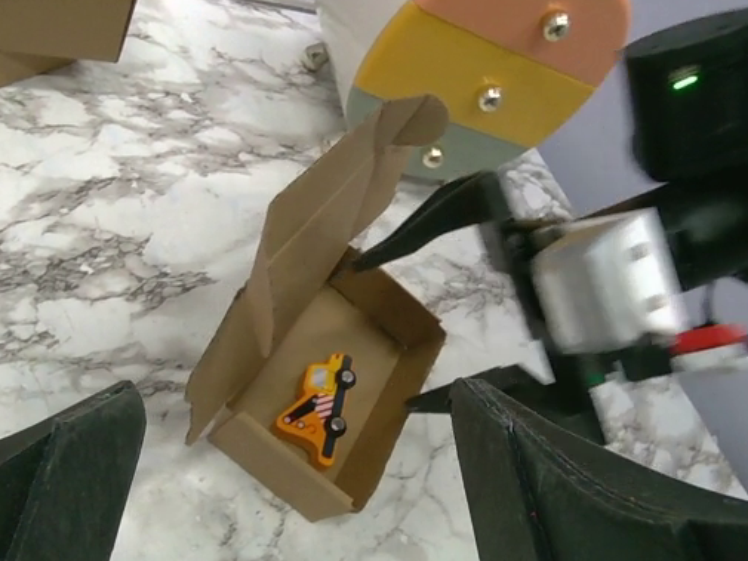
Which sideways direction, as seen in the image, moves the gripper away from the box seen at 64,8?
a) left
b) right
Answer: b) right
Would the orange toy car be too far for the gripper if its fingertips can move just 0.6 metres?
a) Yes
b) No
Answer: b) No
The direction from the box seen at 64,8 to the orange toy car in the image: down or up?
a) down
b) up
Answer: a) down
